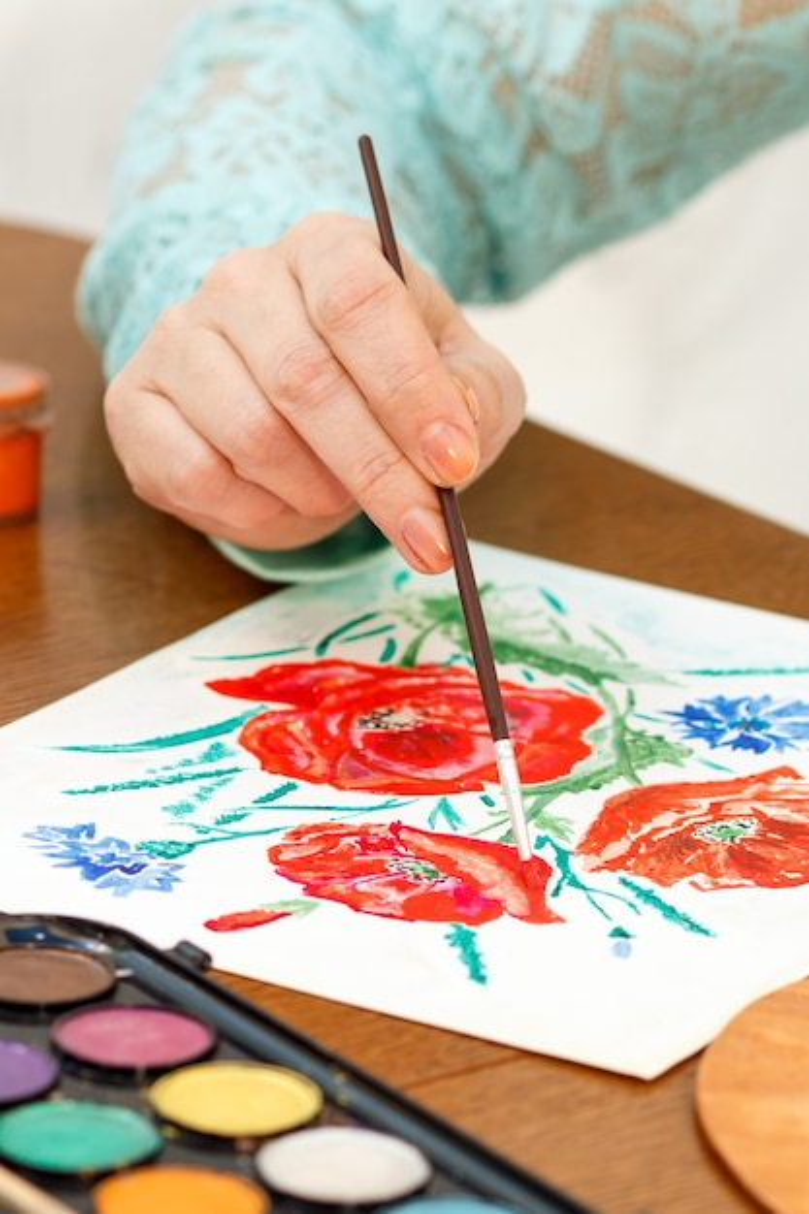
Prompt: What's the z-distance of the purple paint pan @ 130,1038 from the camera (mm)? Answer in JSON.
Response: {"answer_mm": 503}

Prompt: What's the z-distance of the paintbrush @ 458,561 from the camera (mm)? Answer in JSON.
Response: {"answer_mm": 639}

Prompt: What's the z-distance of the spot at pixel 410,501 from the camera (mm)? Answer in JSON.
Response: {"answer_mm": 660}

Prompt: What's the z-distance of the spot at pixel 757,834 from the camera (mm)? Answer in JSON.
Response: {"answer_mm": 605}

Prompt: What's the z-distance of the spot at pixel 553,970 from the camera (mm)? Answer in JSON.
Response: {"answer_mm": 550}

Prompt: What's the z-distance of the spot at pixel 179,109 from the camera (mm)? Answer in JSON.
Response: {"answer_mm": 869}

